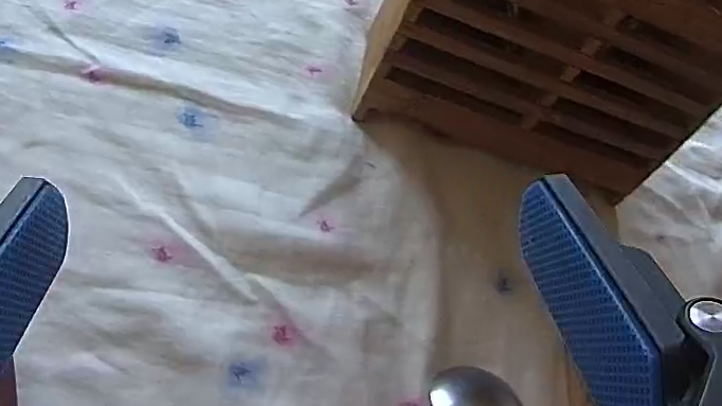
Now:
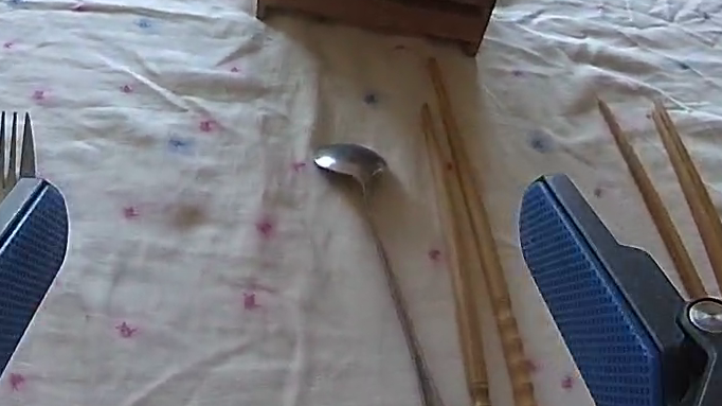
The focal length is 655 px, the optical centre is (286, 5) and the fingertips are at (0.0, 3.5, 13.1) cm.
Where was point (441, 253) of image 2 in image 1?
out of view
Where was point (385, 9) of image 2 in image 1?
[534, 141]
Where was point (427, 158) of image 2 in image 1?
[565, 386]
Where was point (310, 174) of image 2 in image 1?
out of view
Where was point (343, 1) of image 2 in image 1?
[479, 122]
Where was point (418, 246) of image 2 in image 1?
out of view
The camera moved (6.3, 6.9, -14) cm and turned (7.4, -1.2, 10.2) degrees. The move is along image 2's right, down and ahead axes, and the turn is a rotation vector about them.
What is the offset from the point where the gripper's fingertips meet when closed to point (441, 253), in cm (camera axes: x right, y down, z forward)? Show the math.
In image 1: out of view, so can't triangulate
Estimated depth ≈ 26.9 cm
Right of the camera ≈ 6.9 cm
Down from the camera ≈ 11.0 cm
From the fingertips = (right, down, depth) - fingertips = (6.9, 11.0, 26.9) - (0.0, 3.5, 13.1) = (6.9, 7.5, 13.8) cm
Would closing now pinch that exact spot? no
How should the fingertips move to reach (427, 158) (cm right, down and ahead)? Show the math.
In image 1: (565, 386)
Lens distortion: too large to triangulate
Estimated depth ≈ 31.8 cm
Right of the camera ≈ 7.1 cm
Down from the camera ≈ 7.7 cm
From the fingertips = (right, down, depth) - fingertips = (7.1, 7.7, 31.8) - (0.0, 3.5, 13.1) = (7.1, 4.2, 18.7) cm
Would closing now pinch that exact spot? no
